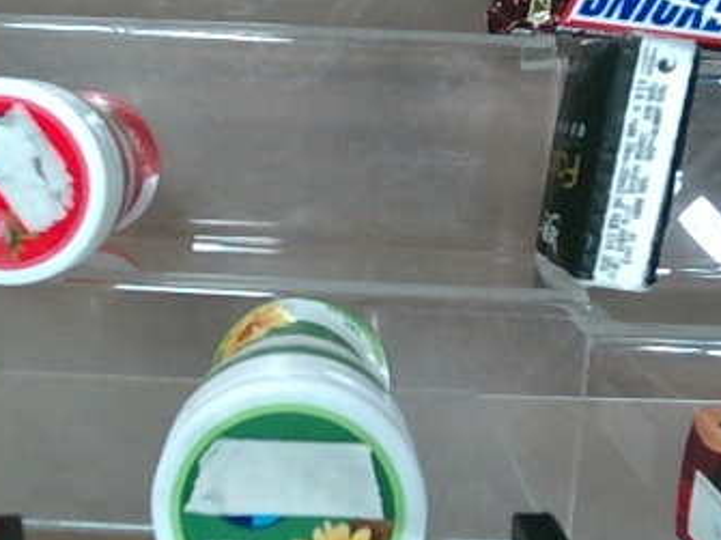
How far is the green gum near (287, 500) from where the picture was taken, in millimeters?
In camera coordinates, the green gum near (287, 500) has a depth of 164 millimeters.
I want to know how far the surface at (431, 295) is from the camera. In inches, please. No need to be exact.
The range from the camera to the surface at (431, 295) is 10 inches.
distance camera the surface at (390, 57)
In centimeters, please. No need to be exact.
The camera is separated from the surface at (390, 57) by 38 centimeters.
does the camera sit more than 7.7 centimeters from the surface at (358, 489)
Yes.
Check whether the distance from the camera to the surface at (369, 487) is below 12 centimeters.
No.
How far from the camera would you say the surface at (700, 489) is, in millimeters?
The surface at (700, 489) lies at roughly 239 millimeters from the camera.
